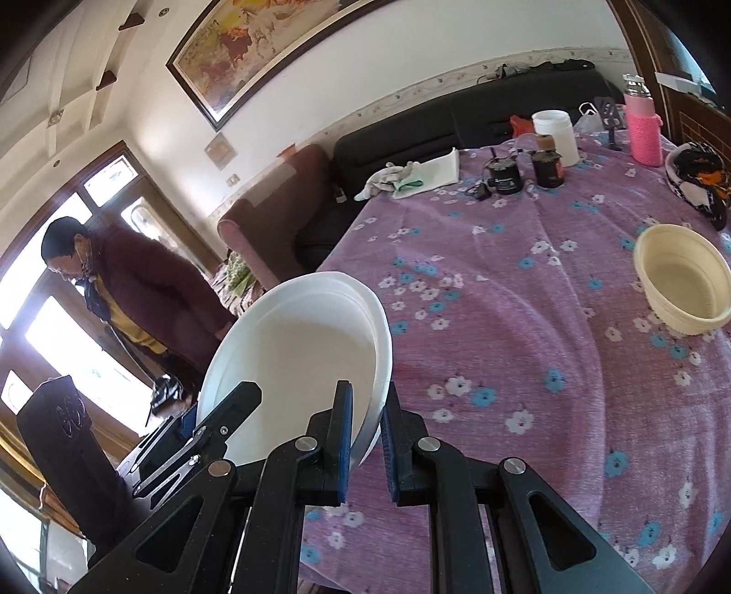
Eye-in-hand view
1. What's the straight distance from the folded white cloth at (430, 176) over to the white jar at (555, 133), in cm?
34.5 centimeters
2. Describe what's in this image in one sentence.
A black gripper holds a white bowl beside a cloth-covered table with another bowl and various containers on it, while a person leans over at the left near a dark sofa.
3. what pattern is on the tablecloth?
It has small white and blue flowers scattered over a purple background.
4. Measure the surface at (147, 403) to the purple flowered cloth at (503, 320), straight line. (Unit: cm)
323.5 centimeters
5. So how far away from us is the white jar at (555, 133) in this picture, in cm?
34.8 centimeters
